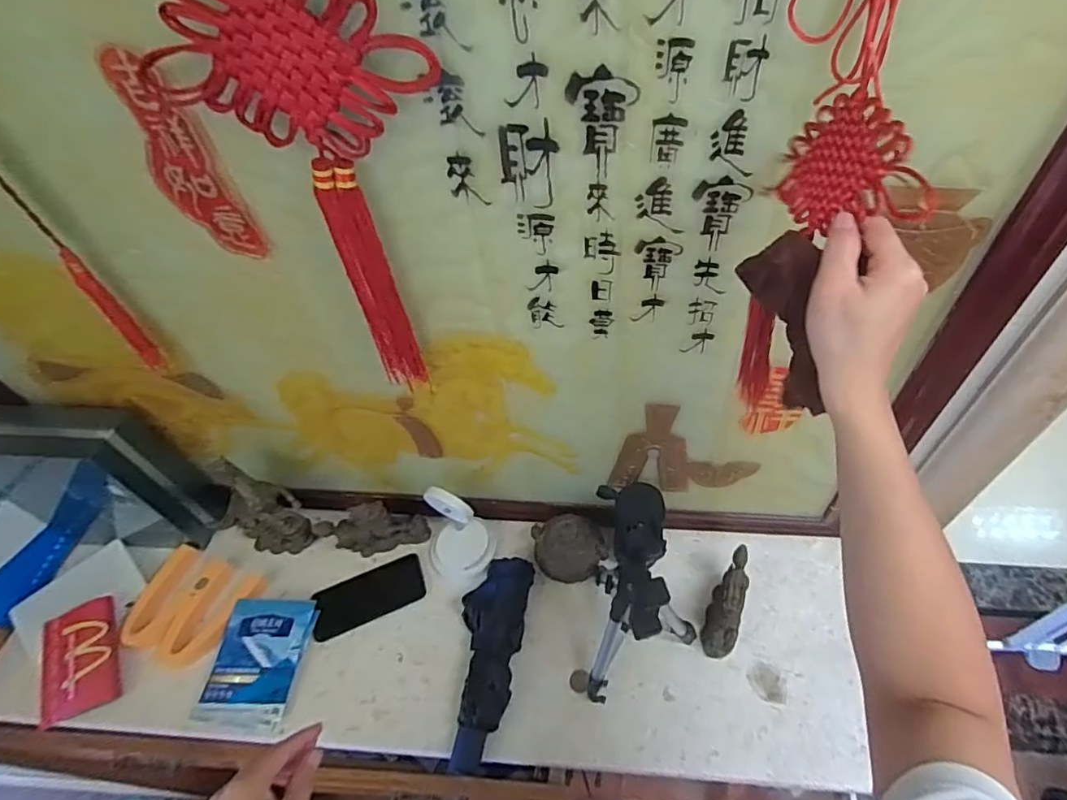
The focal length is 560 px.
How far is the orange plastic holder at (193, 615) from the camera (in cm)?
82.5
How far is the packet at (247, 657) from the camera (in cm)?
76.7
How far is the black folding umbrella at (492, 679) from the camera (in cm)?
77.0
